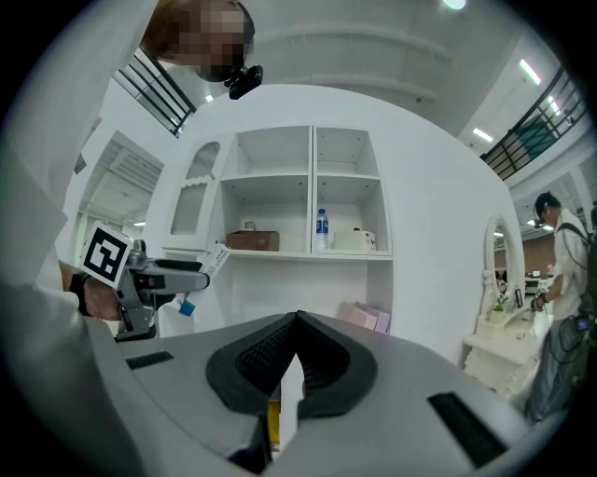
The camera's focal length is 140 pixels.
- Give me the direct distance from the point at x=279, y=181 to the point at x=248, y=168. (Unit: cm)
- 37.7 cm
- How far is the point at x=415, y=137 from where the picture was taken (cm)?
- 76.4 cm
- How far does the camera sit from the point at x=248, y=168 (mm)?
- 788 mm
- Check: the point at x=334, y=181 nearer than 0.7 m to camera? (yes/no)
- yes
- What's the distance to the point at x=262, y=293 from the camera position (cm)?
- 68.4 cm
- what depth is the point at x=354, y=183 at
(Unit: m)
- 0.535 m
